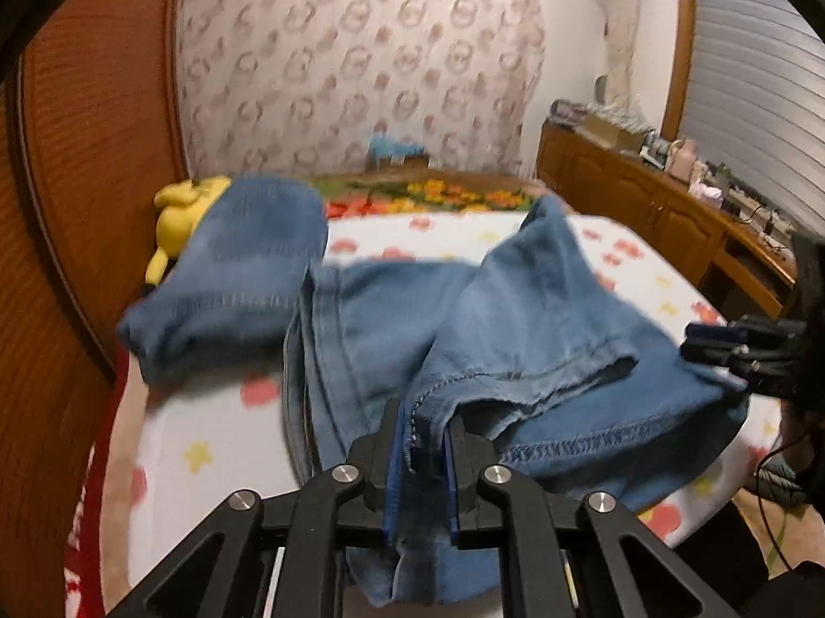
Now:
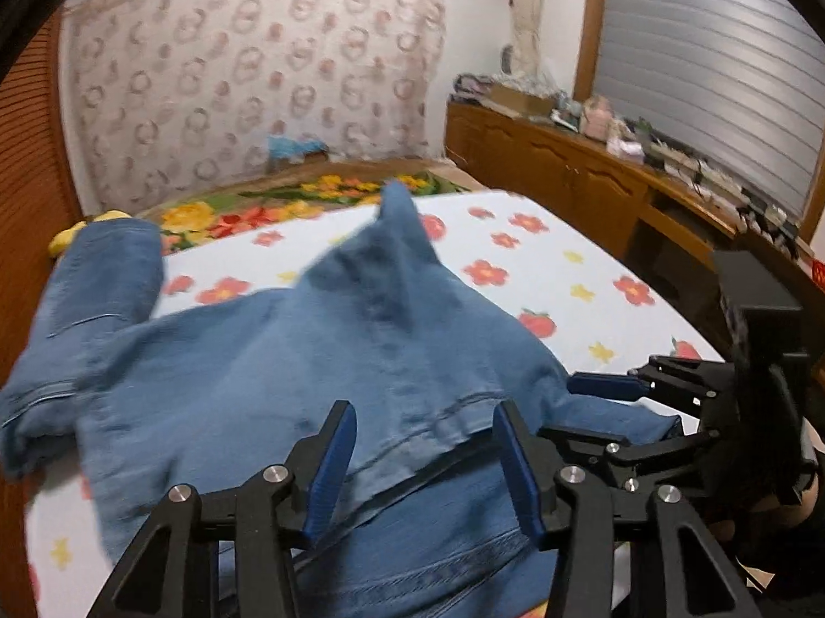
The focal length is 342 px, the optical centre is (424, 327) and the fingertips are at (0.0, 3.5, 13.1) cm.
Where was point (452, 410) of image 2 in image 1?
[603, 344]
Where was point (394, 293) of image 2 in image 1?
[558, 271]
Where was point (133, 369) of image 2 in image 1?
[364, 291]
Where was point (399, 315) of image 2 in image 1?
[562, 286]
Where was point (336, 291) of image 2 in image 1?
[514, 268]
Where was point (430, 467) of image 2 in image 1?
[591, 378]
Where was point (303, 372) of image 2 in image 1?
[500, 314]
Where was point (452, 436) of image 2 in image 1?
[605, 359]
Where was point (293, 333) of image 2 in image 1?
[489, 290]
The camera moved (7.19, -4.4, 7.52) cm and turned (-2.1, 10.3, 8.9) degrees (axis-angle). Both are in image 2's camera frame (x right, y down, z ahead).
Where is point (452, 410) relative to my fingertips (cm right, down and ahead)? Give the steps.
Same point in image 1: (603, 344)
Lens distortion: noticeable, but triangulation still works here
With the camera's turn undone = (603, 344) rotated by (2.1, -10.3, -8.9) degrees = (530, 309)
Disparity in y = 309 - 410 = -101 px
Pixels from centre = 309 - 327 = -18 px
Depth = (focal length × move down - pixels from centre × move ahead) / disparity = (342 × (-4.4) - (-18) × 7.52) / (-101) = (-1504.8 - (-135.36)) / (-101) = -1369.44 / (-101) = 13.6 cm
Right of the camera = (x - centre x) × depth / focal length = (452 - 424) × 13.6 / 342 = 1.1 cm
Down from the camera = (y - centre y) × depth / focal length = (410 - 327) × 13.6 / 342 = 3.3 cm
From the fingertips = (right, down, depth) - fingertips = (1.1, 3.3, 13.6) - (0.0, 3.5, 13.1) = (1.1, -0.2, 0.5) cm
Would closing now pinch that exact spot? yes
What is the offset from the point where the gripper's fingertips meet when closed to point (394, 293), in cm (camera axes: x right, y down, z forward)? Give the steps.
Same point in image 1: (558, 271)
Lens distortion: too large to triangulate
Estimated depth ≈ 18.0 cm
Right of the camera = (x - centre x) × depth / focal length = (394 - 424) × 18.0 / 342 = -1.6 cm
Down from the camera = (y - centre y) × depth / focal length = (293 - 327) × 18.0 / 342 = -1.8 cm
From the fingertips = (right, down, depth) - fingertips = (-1.6, -1.8, 18.0) - (0.0, 3.5, 13.1) = (-1.6, -5.3, 4.9) cm
Would closing now pinch that exact spot? no
